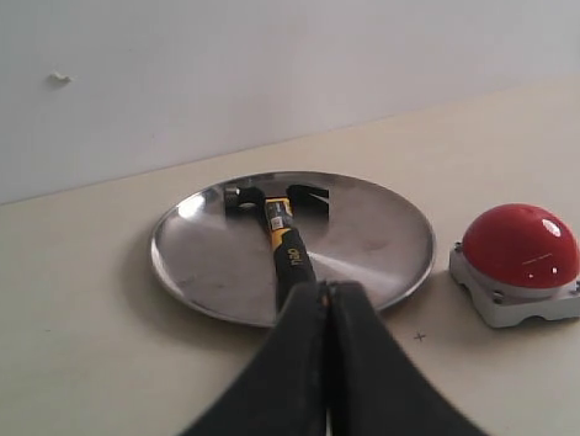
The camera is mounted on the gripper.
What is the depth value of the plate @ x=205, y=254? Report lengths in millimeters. approximately 570 millimeters
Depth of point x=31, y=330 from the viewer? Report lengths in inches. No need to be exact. approximately 19 inches
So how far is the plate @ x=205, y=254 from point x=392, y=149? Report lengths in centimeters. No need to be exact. approximately 32 centimeters
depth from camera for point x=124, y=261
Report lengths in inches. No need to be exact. approximately 23 inches
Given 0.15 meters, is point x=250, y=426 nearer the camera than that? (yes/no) yes
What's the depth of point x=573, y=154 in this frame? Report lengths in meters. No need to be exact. approximately 0.75 meters
